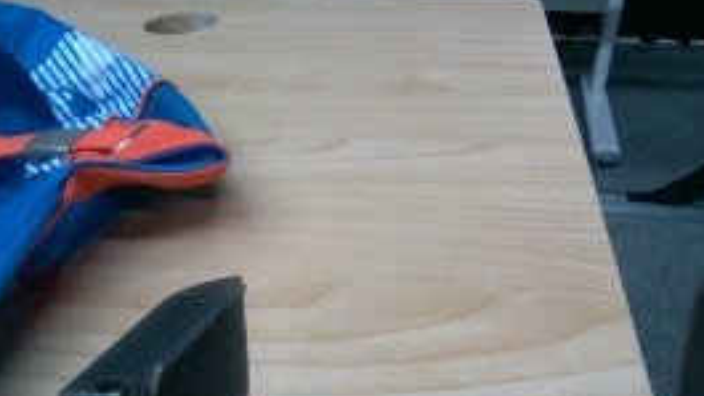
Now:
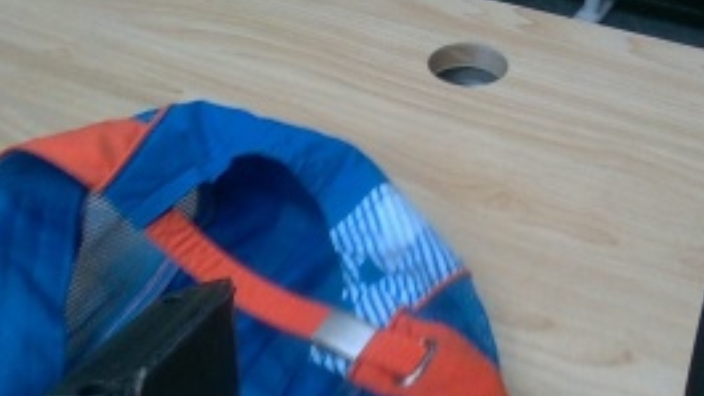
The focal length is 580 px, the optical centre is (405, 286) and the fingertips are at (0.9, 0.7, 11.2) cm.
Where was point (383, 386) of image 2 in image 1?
[98, 158]
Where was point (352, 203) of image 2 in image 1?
[48, 48]
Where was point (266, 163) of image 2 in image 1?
out of view
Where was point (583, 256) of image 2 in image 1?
[295, 100]
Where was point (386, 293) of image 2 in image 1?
[99, 115]
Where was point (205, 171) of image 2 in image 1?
out of view
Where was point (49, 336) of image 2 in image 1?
out of view
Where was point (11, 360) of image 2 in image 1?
out of view
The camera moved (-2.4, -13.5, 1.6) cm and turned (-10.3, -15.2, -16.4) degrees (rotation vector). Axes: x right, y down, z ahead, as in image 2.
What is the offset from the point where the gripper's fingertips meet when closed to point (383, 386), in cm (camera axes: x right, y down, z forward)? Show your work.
Same point in image 1: (98, 158)
Lens distortion: small
With the camera's turn undone = (98, 158) rotated by (10.3, 15.2, 16.4) degrees = (320, 1)
Parallax in y = 1 - 386 = -385 px
Pixels from centre = 1 - 286 = -285 px
Depth = (focal length * move down - pixels from centre * move ahead) / parallax = (580 * (-13.5) - (-285) * 1.6) / (-385) = (-7830 - (-456)) / (-385) = -7374 / (-385) = 19.2 cm
Right of the camera = (x - centre x) * depth / focal length = (383 - 405) * 19.2 / 580 = -0.7 cm
Down from the camera = (y - centre y) * depth / focal length = (386 - 286) * 19.2 / 580 = 3.3 cm
From the fingertips = (right, down, depth) - fingertips = (-0.7, 3.3, 19.2) - (0.9, 0.7, 11.2) = (-1.6, 2.6, 8.0) cm
If I closed now, would that point be between the fingertips? no
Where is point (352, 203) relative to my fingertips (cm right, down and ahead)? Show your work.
Same point in image 1: (48, 48)
Lens distortion: small
With the camera's turn undone = (48, 48) rotated by (10.3, 15.2, 16.4) degrees = (300, -123)
Parallax in y = -123 - 203 = -326 px
Pixels from centre = -123 - 286 = -409 px
Depth = (focal length * move down - pixels from centre * move ahead) / parallax = (580 * (-13.5) - (-409) * 1.6) / (-326) = (-7830 - (-654.4)) / (-326) = -7175.6 / (-326) = 22.0 cm
Right of the camera = (x - centre x) * depth / focal length = (352 - 405) * 22.0 / 580 = -2.0 cm
Down from the camera = (y - centre y) * depth / focal length = (203 - 286) * 22.0 / 580 = -3.1 cm
From the fingertips = (right, down, depth) - fingertips = (-2.0, -3.1, 22.0) - (0.9, 0.7, 11.2) = (-2.9, -3.8, 10.8) cm
If I closed now, would that point be between the fingertips? no
